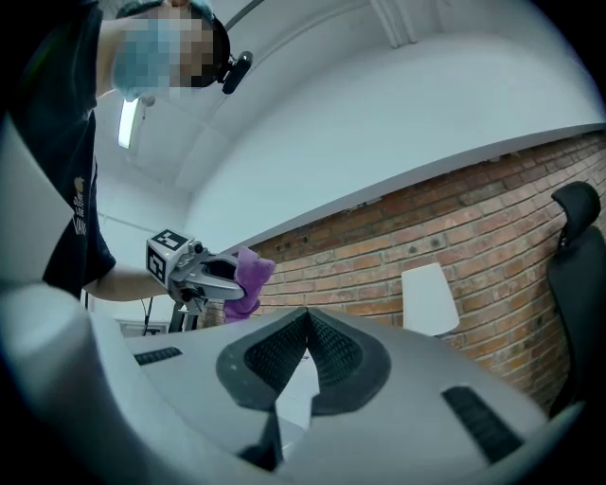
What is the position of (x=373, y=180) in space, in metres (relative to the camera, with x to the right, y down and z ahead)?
(0.230, -0.200, 0.450)

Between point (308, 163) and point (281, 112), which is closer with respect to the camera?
point (308, 163)

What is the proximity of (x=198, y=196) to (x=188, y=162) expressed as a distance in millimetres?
596

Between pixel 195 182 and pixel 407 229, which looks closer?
pixel 407 229

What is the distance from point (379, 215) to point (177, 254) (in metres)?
0.63

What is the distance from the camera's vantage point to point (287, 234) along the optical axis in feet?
2.66

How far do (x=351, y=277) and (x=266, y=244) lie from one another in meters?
0.56

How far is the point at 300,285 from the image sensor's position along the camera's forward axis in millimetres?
676

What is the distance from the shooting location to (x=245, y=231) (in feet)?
2.69

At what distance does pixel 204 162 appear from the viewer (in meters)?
1.85

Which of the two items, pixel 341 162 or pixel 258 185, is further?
pixel 258 185

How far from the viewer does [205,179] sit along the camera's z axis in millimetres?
1969

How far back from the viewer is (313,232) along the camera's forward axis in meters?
0.71

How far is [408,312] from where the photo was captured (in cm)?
30.8

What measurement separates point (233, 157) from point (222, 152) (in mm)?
662

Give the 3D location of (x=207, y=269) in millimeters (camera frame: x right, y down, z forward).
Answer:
(-180, 57, 227)

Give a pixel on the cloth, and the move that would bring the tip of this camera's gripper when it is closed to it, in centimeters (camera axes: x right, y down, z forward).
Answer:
[249, 278], offset (-8.3, 0.9, 10.3)

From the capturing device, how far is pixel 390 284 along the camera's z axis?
0.46 m
